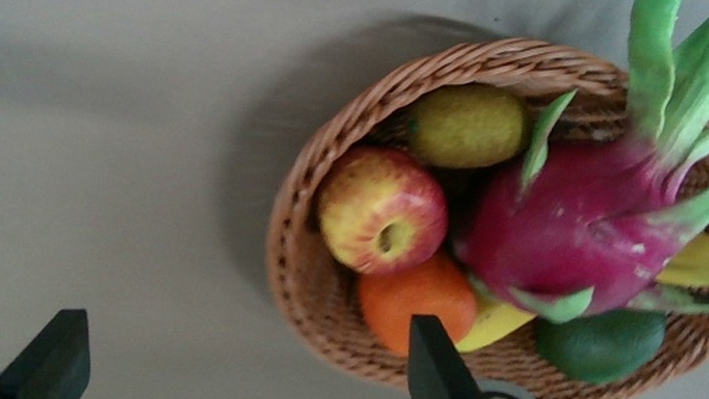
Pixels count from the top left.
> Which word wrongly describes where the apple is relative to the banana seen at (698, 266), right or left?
right
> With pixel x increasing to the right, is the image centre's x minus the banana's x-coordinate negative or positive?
negative
